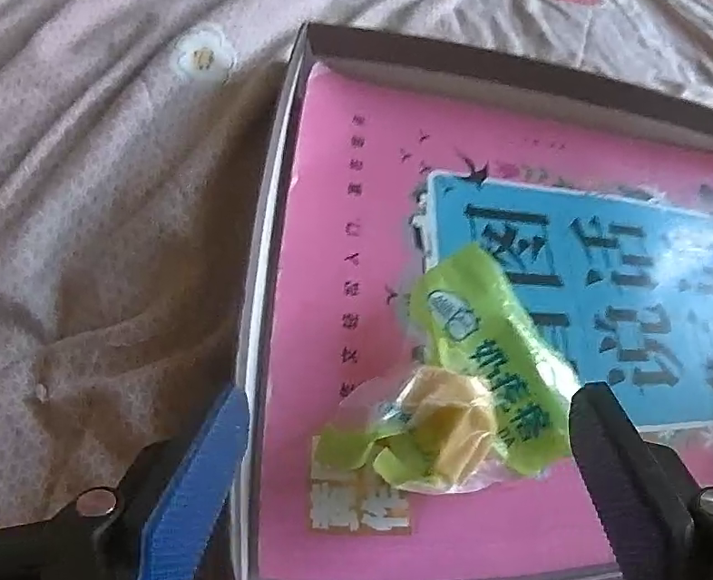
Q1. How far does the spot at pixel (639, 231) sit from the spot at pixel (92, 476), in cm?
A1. 24.2 centimetres

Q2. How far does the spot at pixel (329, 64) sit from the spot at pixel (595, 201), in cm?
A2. 14.0 centimetres

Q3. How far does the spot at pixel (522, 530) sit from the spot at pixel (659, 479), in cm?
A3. 9.9 centimetres

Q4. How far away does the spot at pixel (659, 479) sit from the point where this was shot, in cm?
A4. 7.5 centimetres

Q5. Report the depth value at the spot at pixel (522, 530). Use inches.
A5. 6.4 inches

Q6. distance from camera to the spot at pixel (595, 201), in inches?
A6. 9.5 inches

